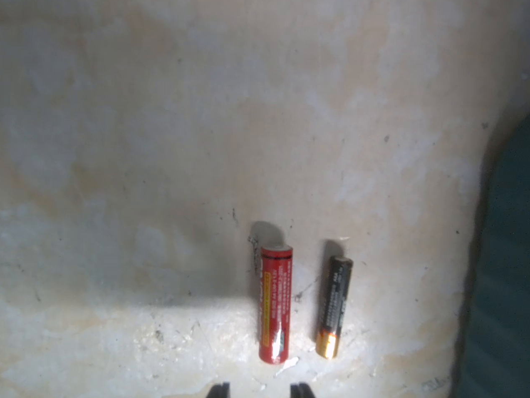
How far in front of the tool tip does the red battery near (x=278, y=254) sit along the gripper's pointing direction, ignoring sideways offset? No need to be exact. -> Still 3 cm.
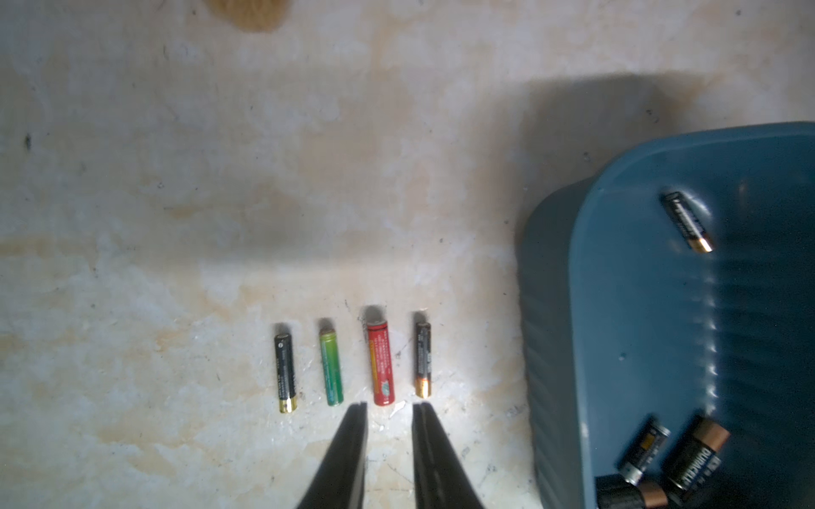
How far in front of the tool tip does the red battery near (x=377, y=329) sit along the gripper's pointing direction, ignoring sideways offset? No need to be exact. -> Still 7 cm.
